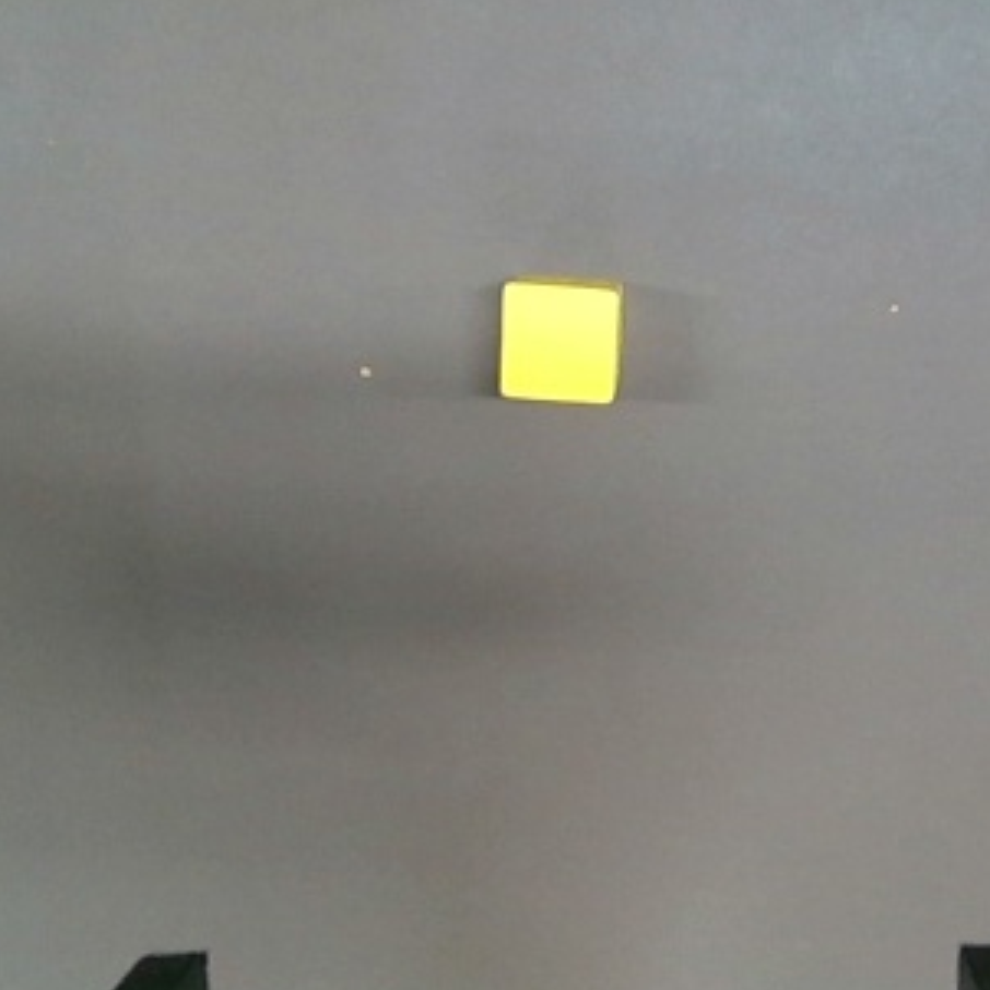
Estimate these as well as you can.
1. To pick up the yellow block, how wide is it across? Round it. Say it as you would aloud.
Five centimetres.
